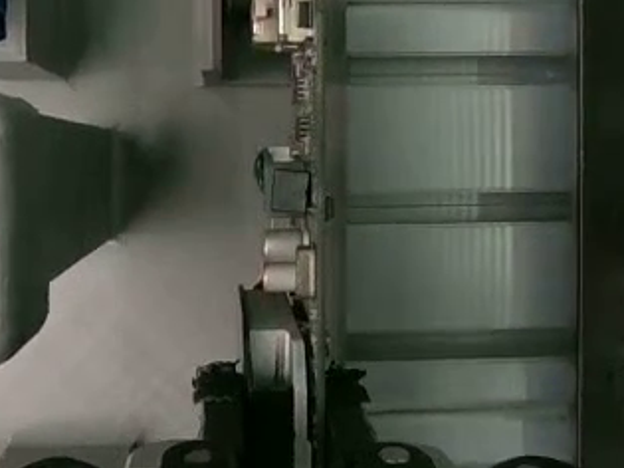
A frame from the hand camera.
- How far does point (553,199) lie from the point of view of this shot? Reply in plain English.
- Along the camera's viewing axis, point (553,199) is 22.9 cm out.
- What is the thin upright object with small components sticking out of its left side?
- It is a circuit board seen edge-on.
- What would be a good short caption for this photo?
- Gripper holding electronics on edge
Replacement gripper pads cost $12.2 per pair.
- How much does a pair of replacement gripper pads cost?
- $12.2 per pair
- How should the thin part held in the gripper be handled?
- Hold it gently by its edges and avoid pressing on the small parts mounted on it.
